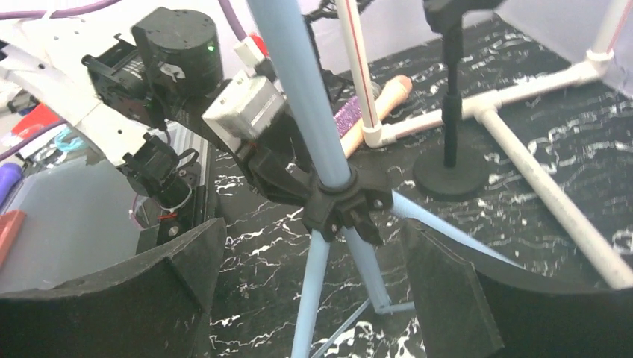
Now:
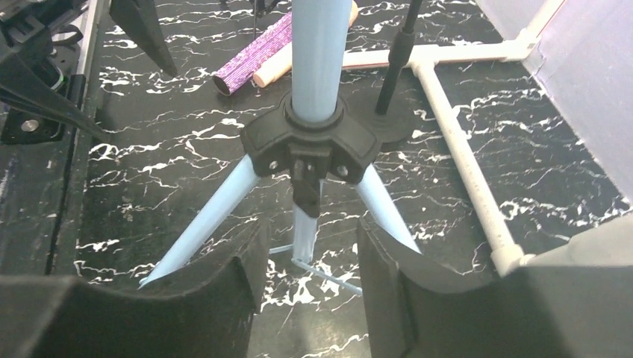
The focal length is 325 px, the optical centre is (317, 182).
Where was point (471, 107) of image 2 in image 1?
[549, 140]
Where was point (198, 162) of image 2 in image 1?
[294, 240]
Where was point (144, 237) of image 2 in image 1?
[259, 311]
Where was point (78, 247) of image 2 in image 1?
[211, 324]
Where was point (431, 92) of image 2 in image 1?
[500, 134]
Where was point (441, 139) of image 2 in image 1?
[521, 178]
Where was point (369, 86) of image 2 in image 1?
[436, 144]
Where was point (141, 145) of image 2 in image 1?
[249, 233]
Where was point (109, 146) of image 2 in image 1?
[226, 238]
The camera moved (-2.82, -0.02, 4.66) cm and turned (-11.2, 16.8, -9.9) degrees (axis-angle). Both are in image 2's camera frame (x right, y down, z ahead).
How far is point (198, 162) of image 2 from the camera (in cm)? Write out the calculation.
Same point in image 1: (294, 240)
Lens distortion: small
With the camera's turn undone = (294, 240) rotated by (11.2, -16.8, 9.9) degrees = (190, 164)
Shift in x = 190 - 198 = -8 px, too small to triangulate
Depth by eye: about 42.7 cm
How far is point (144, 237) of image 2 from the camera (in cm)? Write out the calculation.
Same point in image 1: (259, 311)
Lens distortion: small
With the camera's turn undone = (259, 311) rotated by (11.2, -16.8, 9.9) degrees = (141, 231)
Shift in y = 231 - 237 = -6 px, too small to triangulate
Depth by eye: about 37.3 cm
